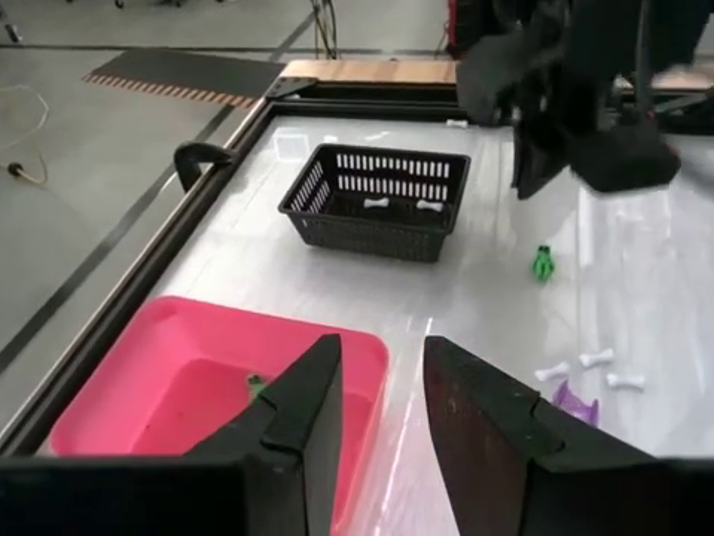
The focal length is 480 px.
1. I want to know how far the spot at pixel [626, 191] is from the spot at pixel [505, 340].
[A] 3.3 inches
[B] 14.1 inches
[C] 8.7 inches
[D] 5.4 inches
D
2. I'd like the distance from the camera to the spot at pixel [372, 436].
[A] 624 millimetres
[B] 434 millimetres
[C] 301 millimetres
C
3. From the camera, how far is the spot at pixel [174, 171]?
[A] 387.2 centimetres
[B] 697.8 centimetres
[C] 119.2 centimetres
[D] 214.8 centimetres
D
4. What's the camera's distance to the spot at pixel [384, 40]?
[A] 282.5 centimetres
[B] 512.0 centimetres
A
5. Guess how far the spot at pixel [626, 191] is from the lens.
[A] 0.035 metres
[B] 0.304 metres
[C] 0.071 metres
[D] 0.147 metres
B
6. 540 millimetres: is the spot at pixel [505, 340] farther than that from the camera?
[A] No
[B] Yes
A
